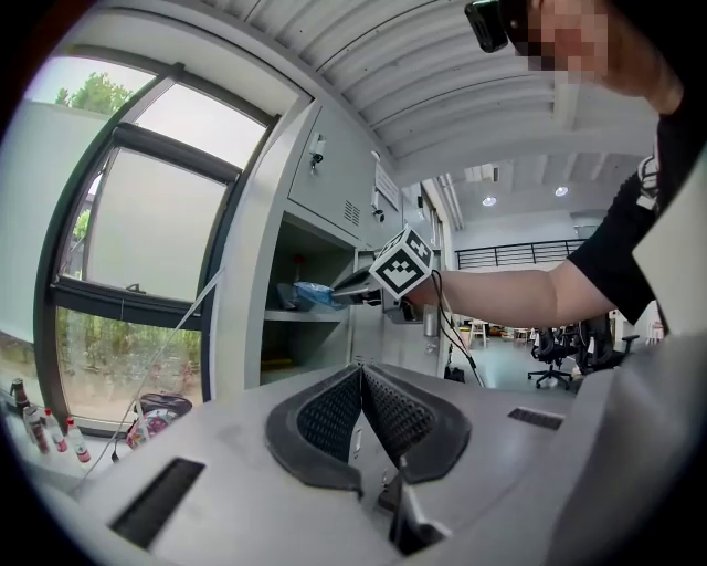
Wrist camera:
Q1. Looking at this photo, what's the depth of the packet near column 312, row 295?
A1. 33.5 centimetres

Q2. Guess how far the surface at column 207, row 221 is from the lens.
A2. 72.0 centimetres

Q3. what is distance between the packet near column 312, row 295 and the surface at column 292, row 196
A3. 22.5 centimetres

Q4. Distance, the surface at column 486, row 211 to the surface at column 484, row 262?
A4. 186.2 centimetres

Q5. Now find how far the surface at column 329, row 380 is from the surface at column 242, row 321.
A5. 28.0 centimetres

Q6. Now determine: the surface at column 380, row 329 or the surface at column 292, row 196, which is farther from the camera?
A6. The surface at column 380, row 329

Q7. Find the depth of the surface at column 484, row 262.
A7. 525.5 centimetres

Q8. Of the two, the surface at column 242, row 321 and the surface at column 486, row 211, which one is farther back?
A8. The surface at column 486, row 211

